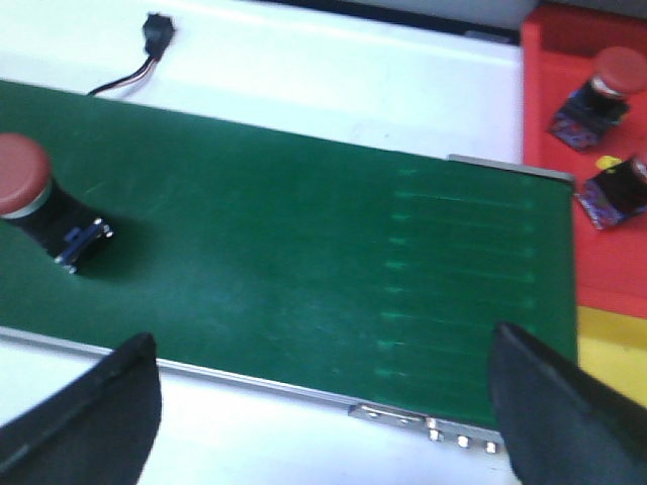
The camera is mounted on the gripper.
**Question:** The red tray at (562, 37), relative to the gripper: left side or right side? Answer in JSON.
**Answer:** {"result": "right"}

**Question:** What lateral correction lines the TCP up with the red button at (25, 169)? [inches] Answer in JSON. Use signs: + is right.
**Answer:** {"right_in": -5.0}

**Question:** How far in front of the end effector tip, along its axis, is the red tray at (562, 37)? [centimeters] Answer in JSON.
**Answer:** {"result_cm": 34.5}

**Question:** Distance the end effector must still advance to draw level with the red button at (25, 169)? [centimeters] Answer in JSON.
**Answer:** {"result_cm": 10.5}

